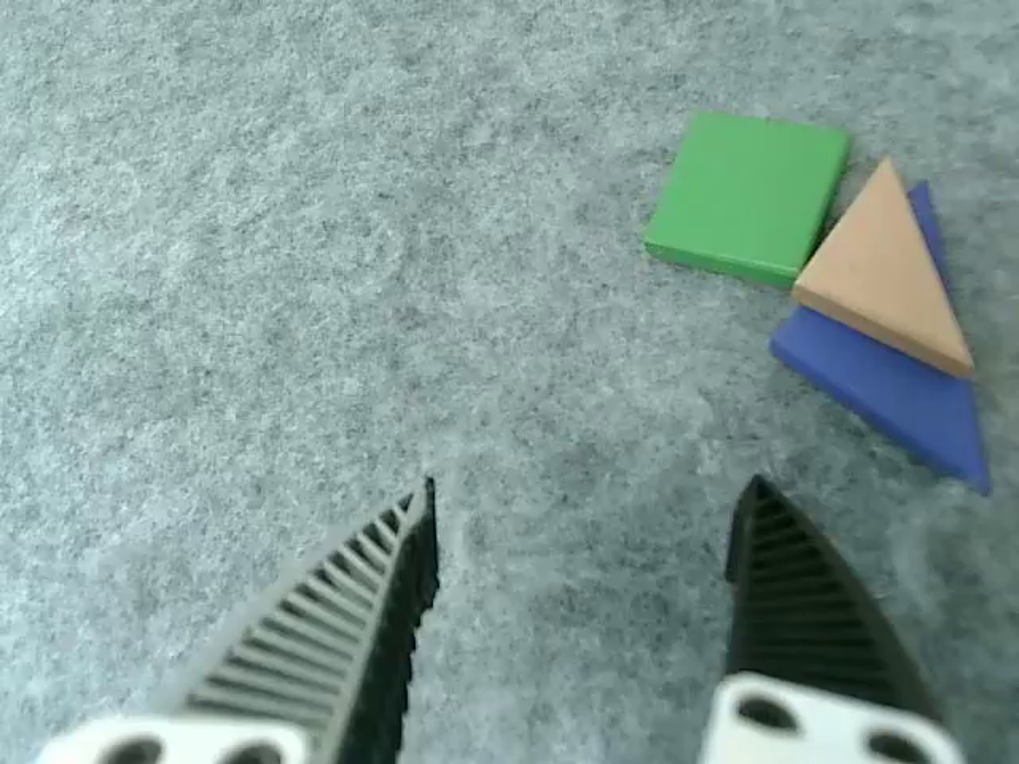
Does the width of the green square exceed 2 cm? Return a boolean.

True

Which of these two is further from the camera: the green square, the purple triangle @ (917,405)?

The green square is more distant.

